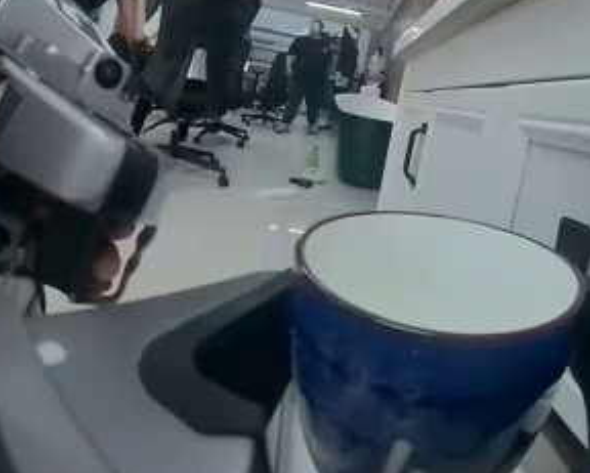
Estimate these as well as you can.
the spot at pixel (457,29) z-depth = 34.4 centimetres
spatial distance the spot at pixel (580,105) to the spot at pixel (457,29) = 31.7 centimetres
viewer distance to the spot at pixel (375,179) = 215.5 centimetres
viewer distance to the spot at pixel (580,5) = 11.1 centimetres
